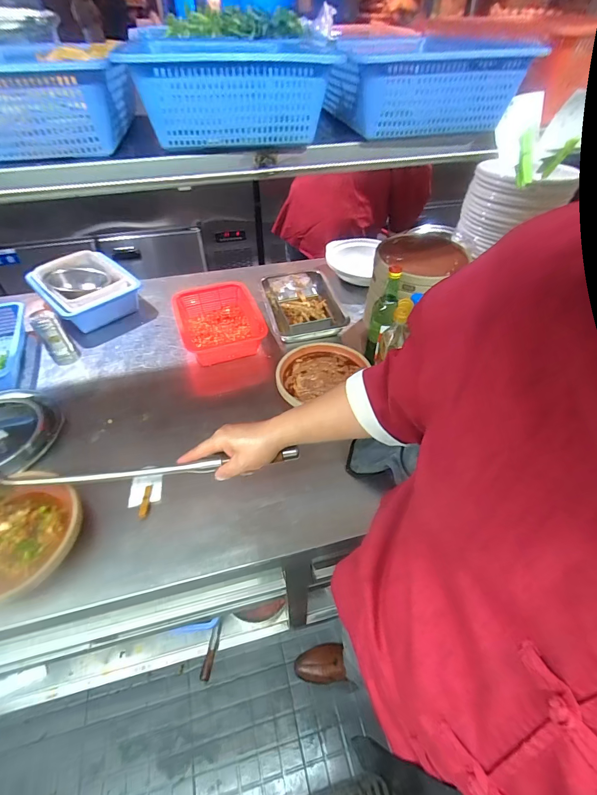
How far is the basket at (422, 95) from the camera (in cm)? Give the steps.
Endpoints: (325, 92), (522, 82)
Physical size ≈ 23.8 cm
Apparent size = √((522 - 325)² + (92 - 82)²) = 197 px
Focal length ≈ 370 px
Distance = focal length · physical size / apparent size = 370 · 23.8 / 197 = 44.7 cm
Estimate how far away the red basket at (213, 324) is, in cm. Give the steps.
Endpoints: (178, 332), (260, 311)
Physical size ≈ 23.4 cm
Apparent size = √((260 - 178)² + (332 - 311)²) = 85 px
Distance = focal length · physical size / apparent size = 370 · 23.4 / 85 = 101.9 cm
